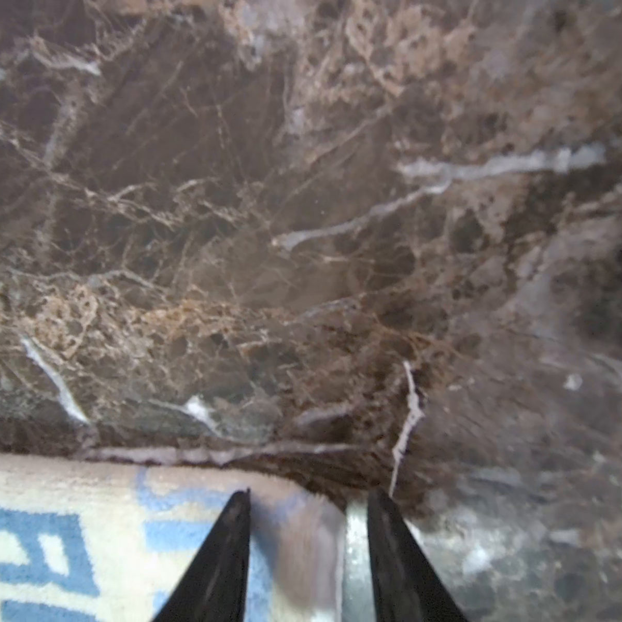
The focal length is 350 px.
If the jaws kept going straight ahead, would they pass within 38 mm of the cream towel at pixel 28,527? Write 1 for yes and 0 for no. 0
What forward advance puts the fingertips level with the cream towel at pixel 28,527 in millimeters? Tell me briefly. Approx. 8 mm.
